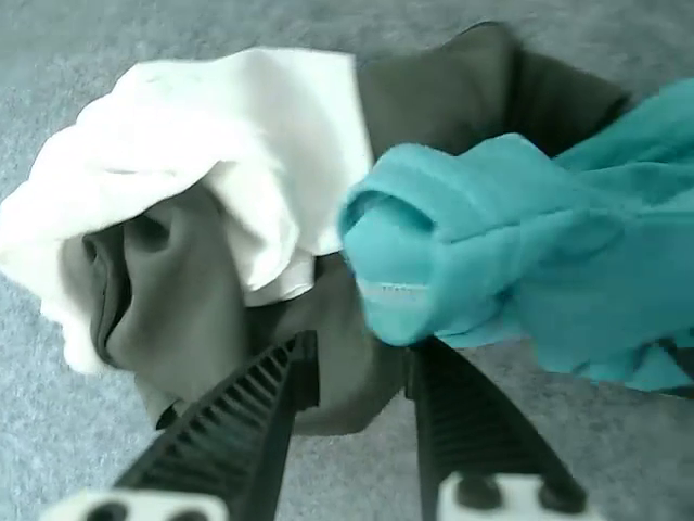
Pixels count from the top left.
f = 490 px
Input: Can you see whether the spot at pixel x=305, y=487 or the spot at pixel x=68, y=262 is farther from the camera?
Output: My answer is the spot at pixel x=305, y=487.
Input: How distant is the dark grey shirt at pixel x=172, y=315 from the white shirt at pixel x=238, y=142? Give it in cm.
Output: Somewhere around 7cm.
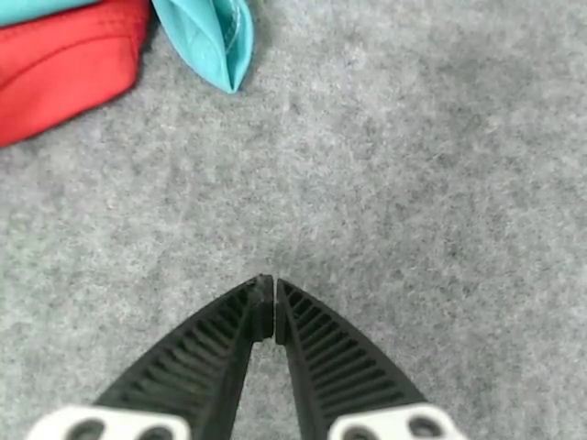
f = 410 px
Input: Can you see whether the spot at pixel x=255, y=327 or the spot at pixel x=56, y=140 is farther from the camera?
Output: My answer is the spot at pixel x=56, y=140.
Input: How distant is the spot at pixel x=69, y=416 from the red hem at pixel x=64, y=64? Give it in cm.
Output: Somewhere around 10cm.
